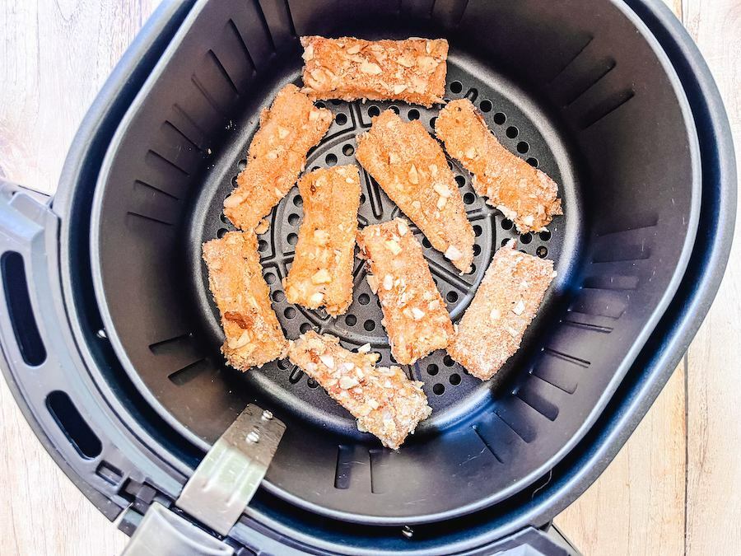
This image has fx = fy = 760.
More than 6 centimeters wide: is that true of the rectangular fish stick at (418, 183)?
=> no
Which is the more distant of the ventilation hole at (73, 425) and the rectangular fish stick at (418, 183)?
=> rectangular fish stick
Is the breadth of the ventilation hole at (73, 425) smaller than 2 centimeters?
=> yes
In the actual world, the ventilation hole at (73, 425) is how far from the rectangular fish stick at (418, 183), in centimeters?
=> 18.4
